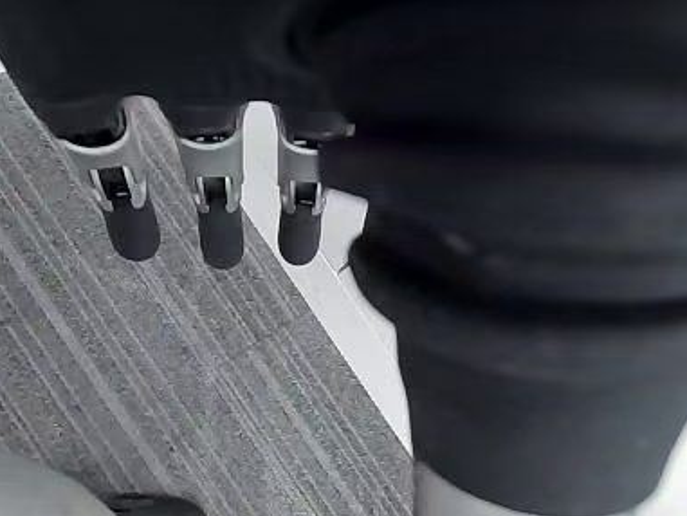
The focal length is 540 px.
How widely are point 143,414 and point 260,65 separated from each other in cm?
54.7

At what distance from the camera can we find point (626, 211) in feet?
0.166

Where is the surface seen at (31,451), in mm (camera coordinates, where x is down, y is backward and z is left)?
(182, -495, 294)

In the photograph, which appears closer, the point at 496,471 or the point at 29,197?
the point at 496,471

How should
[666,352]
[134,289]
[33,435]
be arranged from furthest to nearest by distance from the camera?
[134,289], [33,435], [666,352]

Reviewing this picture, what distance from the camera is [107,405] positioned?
21.19 inches

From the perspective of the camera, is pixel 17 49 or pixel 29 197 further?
pixel 29 197

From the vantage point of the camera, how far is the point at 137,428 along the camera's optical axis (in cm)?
54.2

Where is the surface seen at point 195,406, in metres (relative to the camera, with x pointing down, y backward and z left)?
(0.160, -0.575, 0.159)

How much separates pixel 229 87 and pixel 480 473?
6.4 centimetres

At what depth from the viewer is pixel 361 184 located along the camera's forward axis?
65 millimetres

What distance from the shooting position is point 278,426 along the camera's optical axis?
606mm

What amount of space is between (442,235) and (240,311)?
0.596 meters

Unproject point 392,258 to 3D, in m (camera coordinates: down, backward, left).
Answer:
(0.000, -0.064, -0.006)

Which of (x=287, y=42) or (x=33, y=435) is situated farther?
(x=33, y=435)

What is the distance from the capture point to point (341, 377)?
663 mm

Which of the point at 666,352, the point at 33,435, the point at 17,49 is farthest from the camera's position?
the point at 33,435

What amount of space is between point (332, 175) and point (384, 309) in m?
0.019

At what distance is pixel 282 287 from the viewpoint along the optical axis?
2.200 feet

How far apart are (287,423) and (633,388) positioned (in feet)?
1.941

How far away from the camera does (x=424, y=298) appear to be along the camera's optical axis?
0.060 metres

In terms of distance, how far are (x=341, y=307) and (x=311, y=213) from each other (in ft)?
1.543

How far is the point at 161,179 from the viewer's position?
649mm
